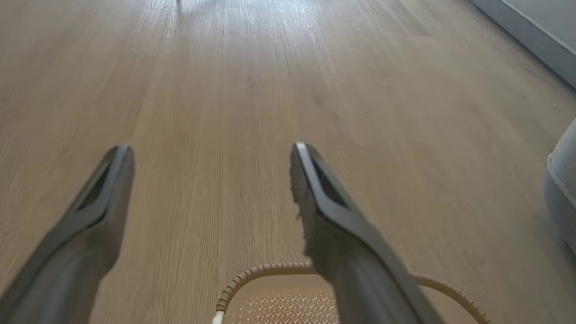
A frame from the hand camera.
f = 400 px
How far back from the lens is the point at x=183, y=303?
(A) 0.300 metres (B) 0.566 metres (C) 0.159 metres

B

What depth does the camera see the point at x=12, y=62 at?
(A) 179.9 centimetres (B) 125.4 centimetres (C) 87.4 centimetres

C

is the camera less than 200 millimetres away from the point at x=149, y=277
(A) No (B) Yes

A

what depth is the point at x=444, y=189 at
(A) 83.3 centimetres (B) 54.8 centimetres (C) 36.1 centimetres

A

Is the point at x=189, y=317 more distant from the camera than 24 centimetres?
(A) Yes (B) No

A

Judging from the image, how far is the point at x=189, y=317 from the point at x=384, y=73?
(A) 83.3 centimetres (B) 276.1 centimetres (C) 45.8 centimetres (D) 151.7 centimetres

A

